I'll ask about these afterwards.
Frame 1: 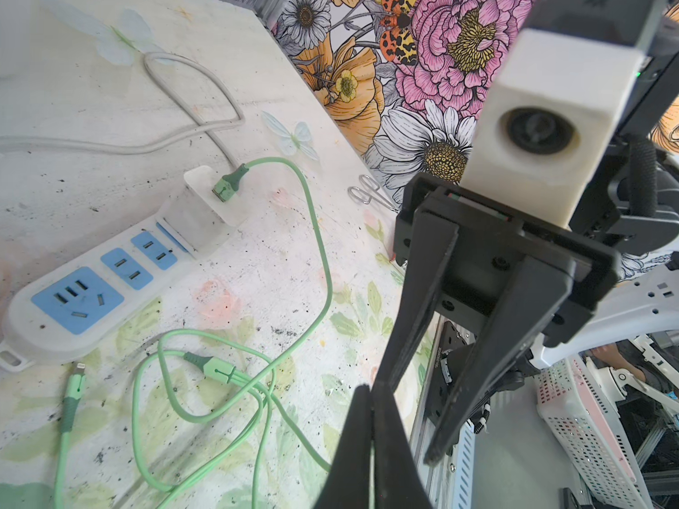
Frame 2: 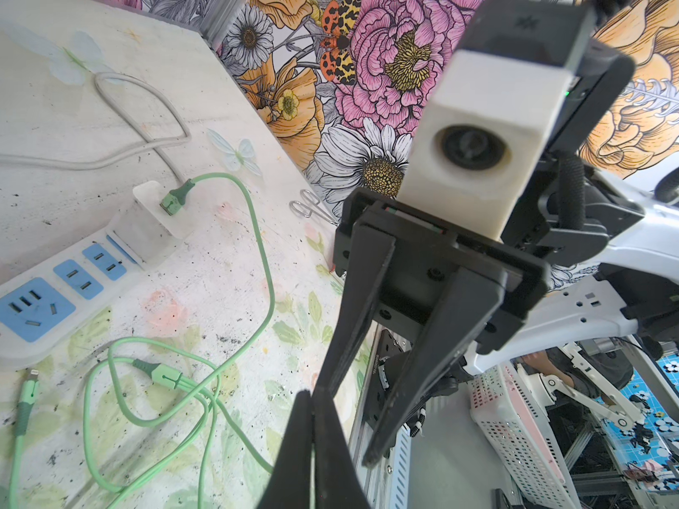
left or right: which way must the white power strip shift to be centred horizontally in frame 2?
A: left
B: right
B
